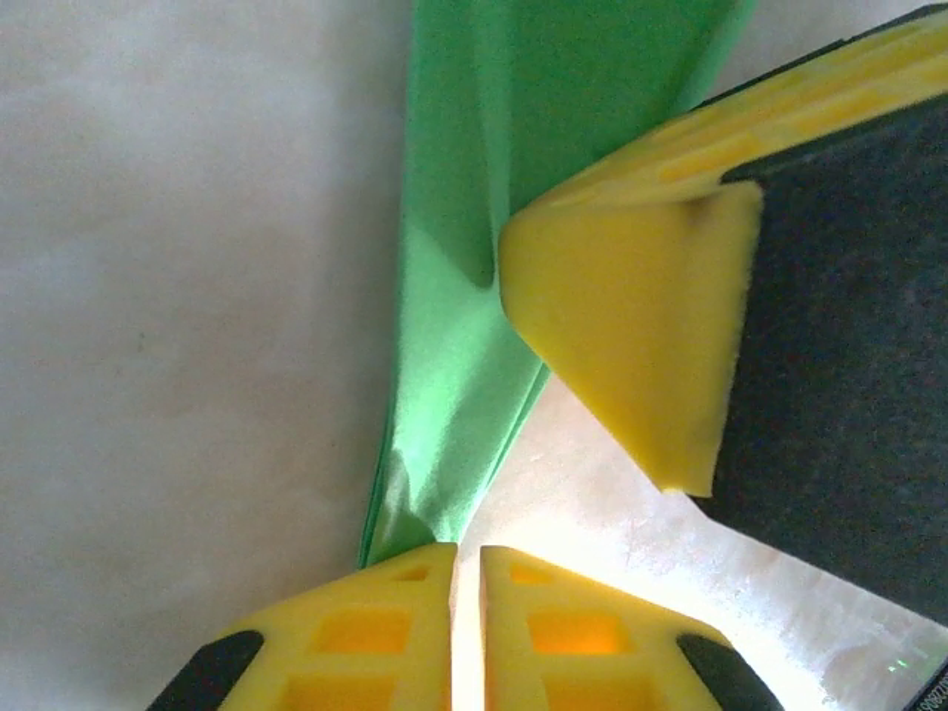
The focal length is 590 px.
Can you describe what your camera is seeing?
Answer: A folded green strip lies on a pale, mottled surface, with a yellow and black object to its right and my two yellow gripper jaws at the bottom.
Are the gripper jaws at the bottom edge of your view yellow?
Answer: Yes, the jaws at the bottom edge are yellow.
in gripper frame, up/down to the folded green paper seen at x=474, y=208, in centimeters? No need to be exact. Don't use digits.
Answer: Up: six centimetres.
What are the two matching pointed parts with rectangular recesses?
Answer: Your gripper jaws
